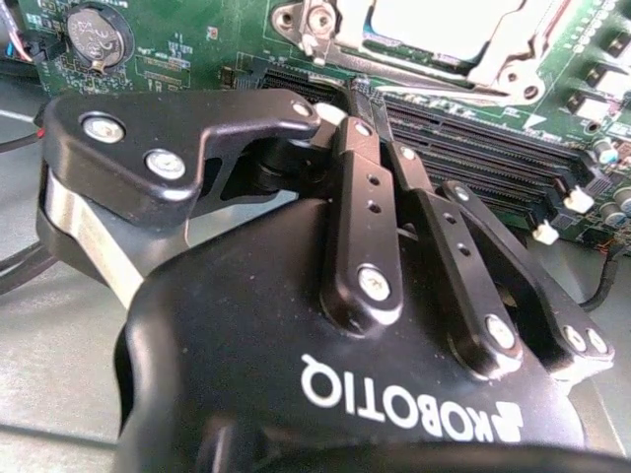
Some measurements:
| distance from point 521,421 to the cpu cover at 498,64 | 4.6 inches. |
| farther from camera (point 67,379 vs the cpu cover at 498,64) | The cpu cover at 498,64. |
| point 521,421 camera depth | 2.4 inches. |
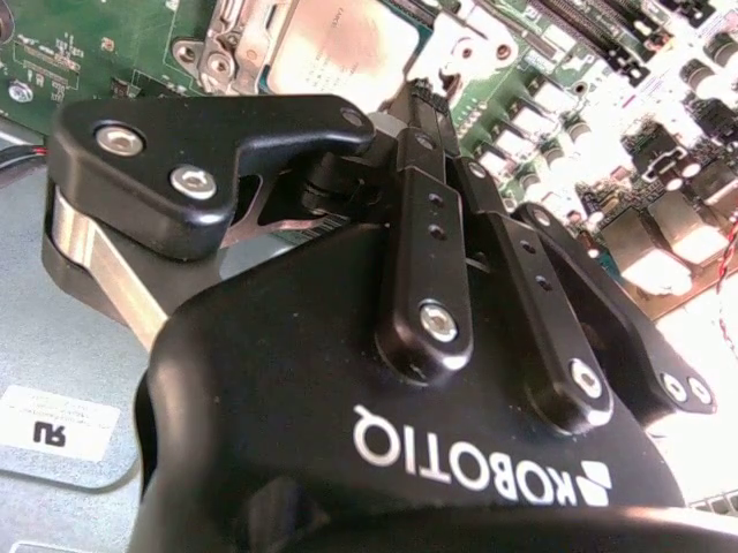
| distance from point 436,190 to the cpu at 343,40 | 3.2 inches. |
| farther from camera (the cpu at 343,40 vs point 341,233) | The cpu at 343,40. |
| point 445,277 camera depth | 2.9 inches. |
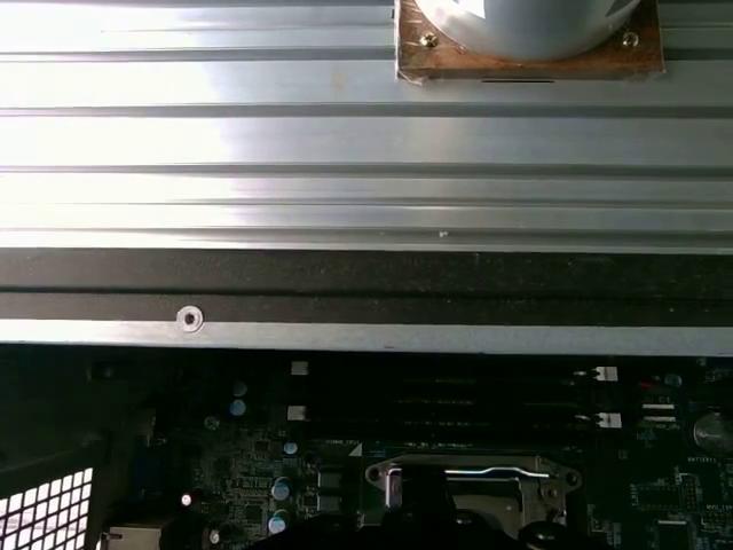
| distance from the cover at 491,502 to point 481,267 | 6.6 inches. |
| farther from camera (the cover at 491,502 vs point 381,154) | Point 381,154. |
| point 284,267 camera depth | 3.3 inches. |
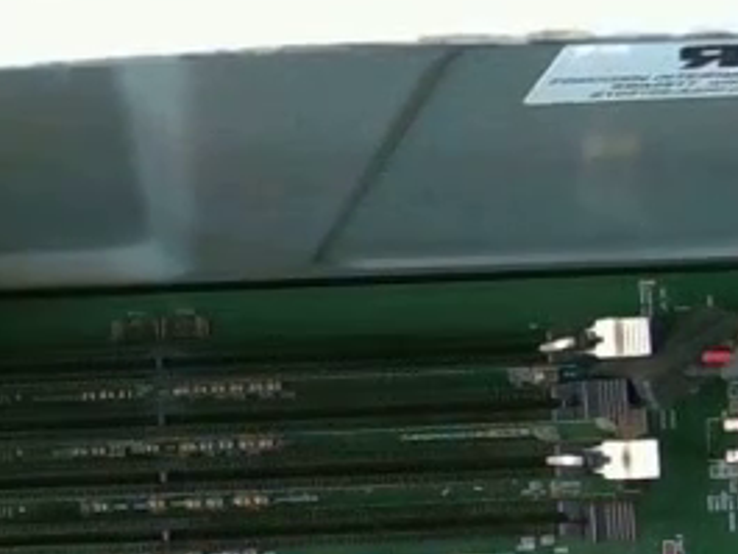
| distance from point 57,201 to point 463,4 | 4.1 inches. |
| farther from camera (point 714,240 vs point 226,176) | Point 714,240. |
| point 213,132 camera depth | 4.7 inches. |
